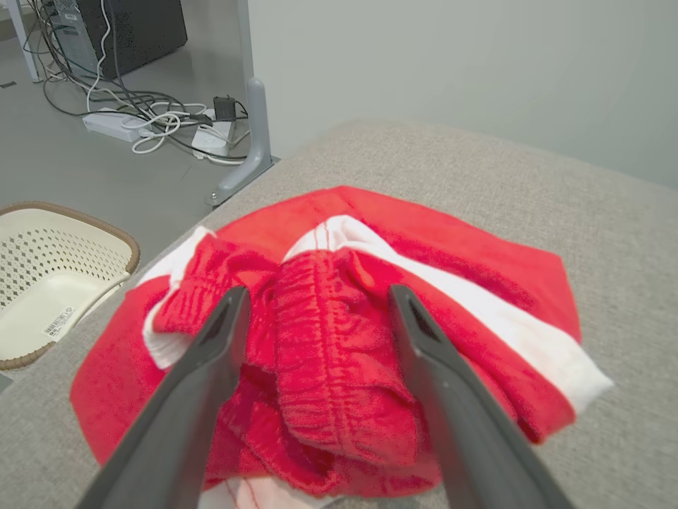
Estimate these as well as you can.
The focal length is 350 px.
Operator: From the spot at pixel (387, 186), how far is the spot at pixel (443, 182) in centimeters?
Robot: roughly 4.2 cm
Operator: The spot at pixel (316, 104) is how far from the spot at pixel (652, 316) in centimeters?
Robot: Somewhere around 63.9 cm.
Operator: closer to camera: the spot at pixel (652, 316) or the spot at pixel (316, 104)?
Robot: Should be the spot at pixel (652, 316).
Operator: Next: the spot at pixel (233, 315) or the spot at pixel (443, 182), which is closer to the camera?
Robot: Going with the spot at pixel (233, 315).
